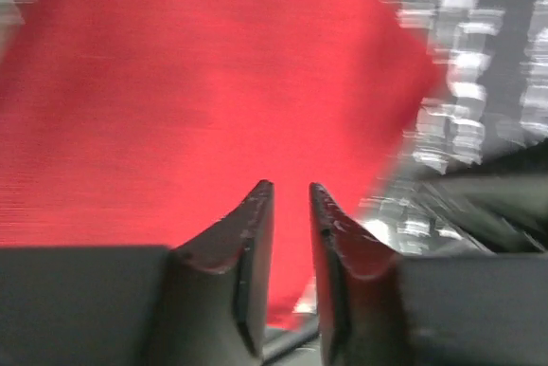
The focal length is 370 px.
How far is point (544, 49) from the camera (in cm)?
38.0
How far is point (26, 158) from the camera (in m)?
0.174
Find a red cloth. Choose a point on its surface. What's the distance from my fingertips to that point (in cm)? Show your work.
Where the fingertips would meet: pixel (293, 190), depth ≈ 14.9 cm
Red cloth: pixel (199, 55), depth ≈ 19.8 cm
Forward = object depth - fingertip depth = 19.8 - 14.9 = 4.9 cm
Right of the fingertips ≈ -5.2 cm
Down from the fingertips ≈ -6.6 cm
Distance = √(forward² + right² + down²) = √(4.9² + (-5.2)² + (-6.6)²) = 9.7 cm
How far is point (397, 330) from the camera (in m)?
0.037
